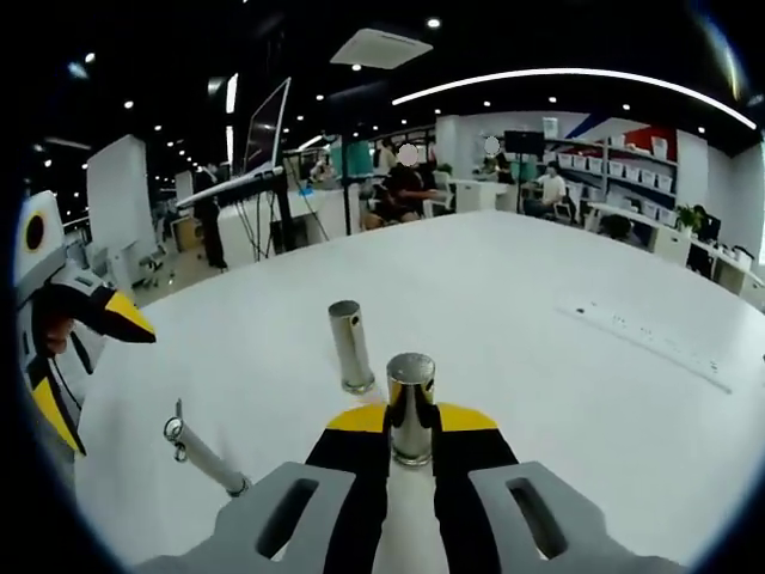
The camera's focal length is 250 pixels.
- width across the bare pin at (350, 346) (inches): 0.8
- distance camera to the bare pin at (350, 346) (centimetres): 15.2
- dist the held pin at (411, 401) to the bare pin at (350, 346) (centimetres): 6.4
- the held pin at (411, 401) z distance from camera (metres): 0.100
